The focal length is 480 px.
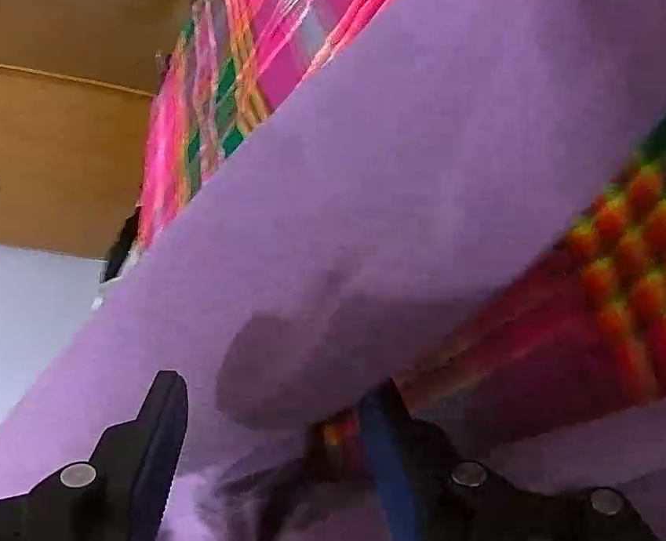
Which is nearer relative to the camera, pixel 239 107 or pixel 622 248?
pixel 622 248

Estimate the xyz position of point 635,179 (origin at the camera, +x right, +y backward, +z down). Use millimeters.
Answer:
(65, -87, -19)

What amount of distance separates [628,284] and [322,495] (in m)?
0.11

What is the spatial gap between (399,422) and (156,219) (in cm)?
41.3

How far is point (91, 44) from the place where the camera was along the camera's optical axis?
34.85 inches

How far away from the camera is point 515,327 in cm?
11.1

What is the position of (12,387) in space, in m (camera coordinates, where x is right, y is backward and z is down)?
(-0.978, -1.217, 0.376)

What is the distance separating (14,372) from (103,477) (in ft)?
5.01

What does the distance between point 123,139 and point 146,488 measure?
43.10 inches

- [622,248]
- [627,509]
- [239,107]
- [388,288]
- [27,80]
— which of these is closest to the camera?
[627,509]

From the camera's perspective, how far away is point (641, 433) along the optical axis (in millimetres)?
77

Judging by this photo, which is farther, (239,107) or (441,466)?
(239,107)

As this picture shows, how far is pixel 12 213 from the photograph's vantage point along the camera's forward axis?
3.859 ft

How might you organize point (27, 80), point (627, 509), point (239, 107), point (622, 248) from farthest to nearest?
1. point (27, 80)
2. point (239, 107)
3. point (622, 248)
4. point (627, 509)

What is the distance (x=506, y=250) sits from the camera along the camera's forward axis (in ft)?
0.34

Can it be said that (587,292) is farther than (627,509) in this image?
Yes

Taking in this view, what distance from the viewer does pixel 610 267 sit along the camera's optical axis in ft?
0.30

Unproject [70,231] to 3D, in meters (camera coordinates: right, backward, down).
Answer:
(-0.812, -1.334, -0.118)

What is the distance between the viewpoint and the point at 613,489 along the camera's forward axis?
0.07 metres

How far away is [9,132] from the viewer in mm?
889

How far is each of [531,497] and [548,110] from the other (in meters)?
0.07

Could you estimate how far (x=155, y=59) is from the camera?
973 millimetres

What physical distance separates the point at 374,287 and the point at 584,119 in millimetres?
61
